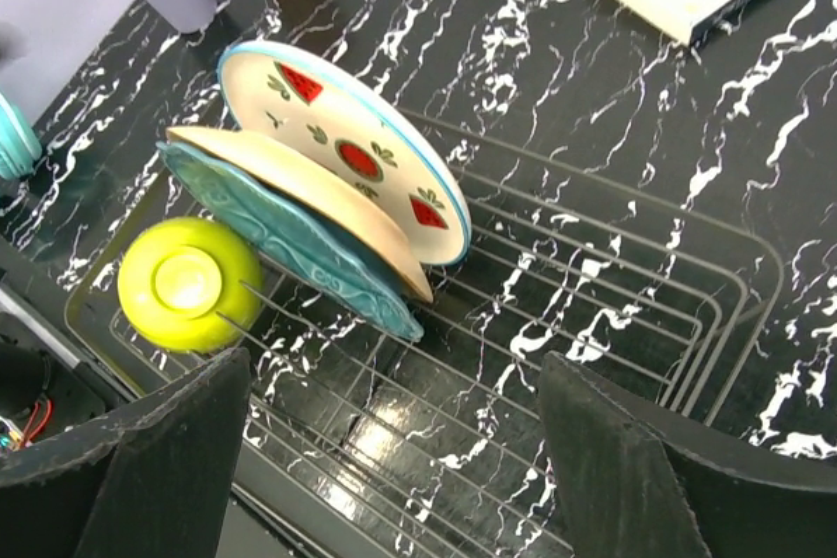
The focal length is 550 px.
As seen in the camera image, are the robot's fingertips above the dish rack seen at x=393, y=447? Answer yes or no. yes
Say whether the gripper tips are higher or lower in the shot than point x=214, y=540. higher
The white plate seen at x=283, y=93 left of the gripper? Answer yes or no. yes
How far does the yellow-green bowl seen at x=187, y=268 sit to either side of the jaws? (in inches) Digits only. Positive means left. +5.7
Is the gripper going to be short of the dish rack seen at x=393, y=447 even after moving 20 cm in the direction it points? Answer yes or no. no
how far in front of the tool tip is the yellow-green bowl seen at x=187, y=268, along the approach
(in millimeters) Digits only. 184
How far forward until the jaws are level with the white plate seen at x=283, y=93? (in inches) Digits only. 9.9
